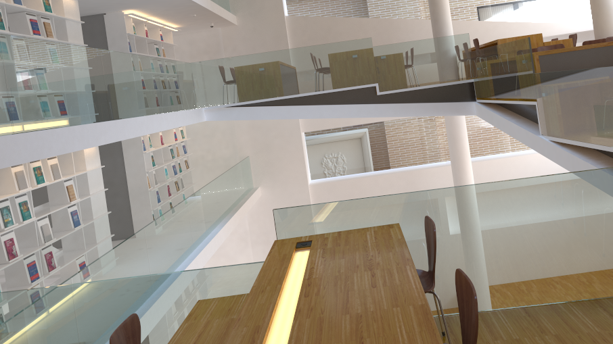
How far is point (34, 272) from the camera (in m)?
6.43
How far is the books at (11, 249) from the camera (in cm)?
610.9
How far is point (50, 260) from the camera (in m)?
6.80
